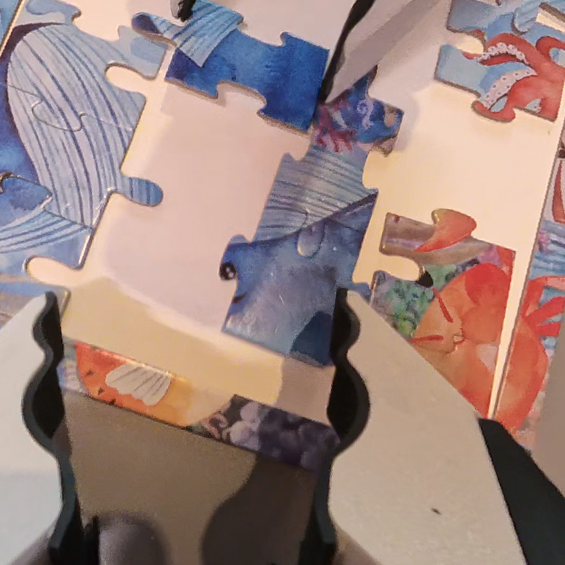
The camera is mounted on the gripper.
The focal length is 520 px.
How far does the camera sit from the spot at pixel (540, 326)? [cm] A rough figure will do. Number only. 19
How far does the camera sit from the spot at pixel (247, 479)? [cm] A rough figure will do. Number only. 15
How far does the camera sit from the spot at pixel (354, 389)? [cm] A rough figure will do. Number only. 10
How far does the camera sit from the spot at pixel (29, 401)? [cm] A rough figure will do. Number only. 9
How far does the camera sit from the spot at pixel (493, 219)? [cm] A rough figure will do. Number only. 20
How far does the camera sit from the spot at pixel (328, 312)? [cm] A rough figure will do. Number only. 17
